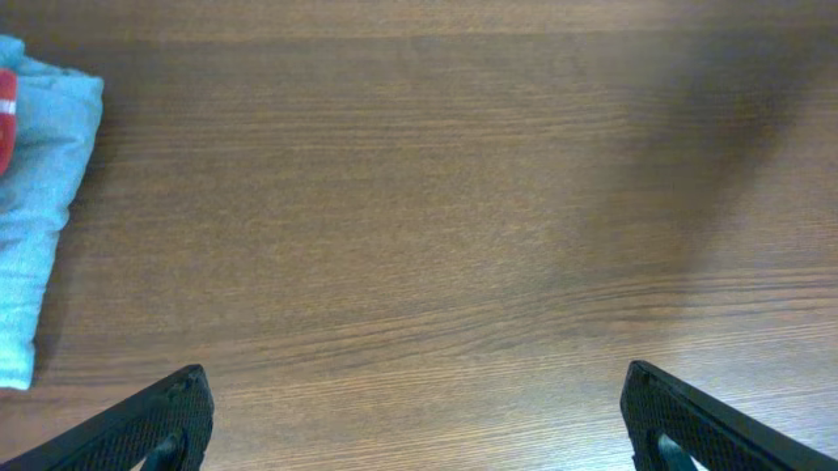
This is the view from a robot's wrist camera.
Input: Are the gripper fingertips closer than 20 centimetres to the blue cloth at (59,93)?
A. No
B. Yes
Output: A. No
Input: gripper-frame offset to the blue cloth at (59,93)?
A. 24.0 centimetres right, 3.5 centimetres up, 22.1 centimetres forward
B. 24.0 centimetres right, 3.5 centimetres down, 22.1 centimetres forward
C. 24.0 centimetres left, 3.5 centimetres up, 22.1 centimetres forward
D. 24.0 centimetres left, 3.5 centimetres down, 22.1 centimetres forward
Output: C. 24.0 centimetres left, 3.5 centimetres up, 22.1 centimetres forward
